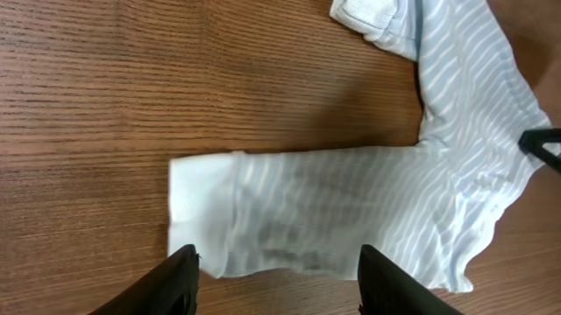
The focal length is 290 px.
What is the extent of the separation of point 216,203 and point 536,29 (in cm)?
29.7

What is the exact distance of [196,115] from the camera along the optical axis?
14.9 cm

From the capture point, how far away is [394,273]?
0.236 feet

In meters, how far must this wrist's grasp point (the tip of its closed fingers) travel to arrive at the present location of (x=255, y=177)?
0.08

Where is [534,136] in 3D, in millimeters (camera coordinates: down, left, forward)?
(-20, -230, 256)

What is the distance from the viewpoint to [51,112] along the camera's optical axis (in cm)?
12.4

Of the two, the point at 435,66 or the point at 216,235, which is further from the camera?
the point at 435,66

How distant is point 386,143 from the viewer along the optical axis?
206 mm

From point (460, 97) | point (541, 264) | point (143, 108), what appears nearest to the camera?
point (143, 108)

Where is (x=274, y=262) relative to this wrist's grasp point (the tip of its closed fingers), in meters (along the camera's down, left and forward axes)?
(0.037, 0.003, 0.098)

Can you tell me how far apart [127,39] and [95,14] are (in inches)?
0.59

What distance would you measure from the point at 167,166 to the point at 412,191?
18.0 cm

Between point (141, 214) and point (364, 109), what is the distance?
0.15 meters

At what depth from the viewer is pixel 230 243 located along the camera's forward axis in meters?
0.17

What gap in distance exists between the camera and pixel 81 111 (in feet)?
0.42

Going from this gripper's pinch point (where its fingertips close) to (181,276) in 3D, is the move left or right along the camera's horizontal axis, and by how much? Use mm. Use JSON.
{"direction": "left", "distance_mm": 27}

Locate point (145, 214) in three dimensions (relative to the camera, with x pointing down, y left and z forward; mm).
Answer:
(30, 73, 152)

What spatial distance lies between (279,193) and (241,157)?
35 mm

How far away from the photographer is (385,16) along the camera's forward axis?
0.17m

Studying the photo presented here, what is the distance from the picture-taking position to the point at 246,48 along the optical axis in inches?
5.91

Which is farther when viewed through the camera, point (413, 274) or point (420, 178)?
point (413, 274)

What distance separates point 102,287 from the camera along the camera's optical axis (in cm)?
15.3

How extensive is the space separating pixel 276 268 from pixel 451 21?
21.0 centimetres

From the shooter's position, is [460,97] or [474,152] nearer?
[460,97]

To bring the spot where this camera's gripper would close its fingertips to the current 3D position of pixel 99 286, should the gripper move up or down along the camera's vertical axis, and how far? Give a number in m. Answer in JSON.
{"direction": "down", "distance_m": 0.035}

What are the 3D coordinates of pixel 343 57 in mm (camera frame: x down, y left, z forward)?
(-62, -38, 174)

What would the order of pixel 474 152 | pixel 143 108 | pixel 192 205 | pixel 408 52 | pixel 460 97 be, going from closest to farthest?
pixel 143 108
pixel 192 205
pixel 408 52
pixel 460 97
pixel 474 152
